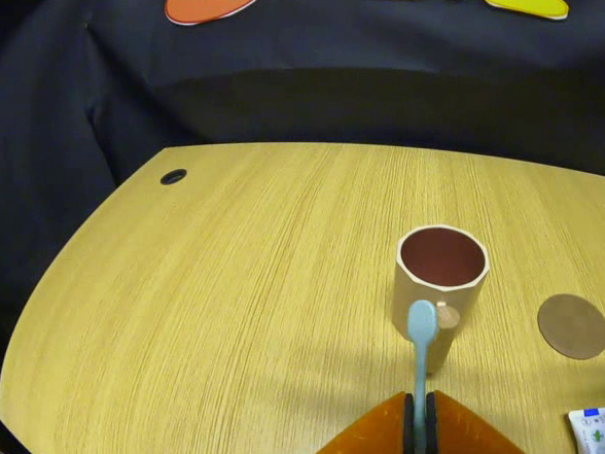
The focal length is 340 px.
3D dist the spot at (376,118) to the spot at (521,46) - 30.3 cm
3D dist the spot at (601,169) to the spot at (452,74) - 40.0 cm
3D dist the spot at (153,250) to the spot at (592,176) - 82.1 cm
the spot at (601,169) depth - 47.0 cm
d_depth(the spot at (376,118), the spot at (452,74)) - 10.6 cm
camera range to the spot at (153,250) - 43.7 cm
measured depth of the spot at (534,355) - 23.5 cm
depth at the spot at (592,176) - 48.6 cm
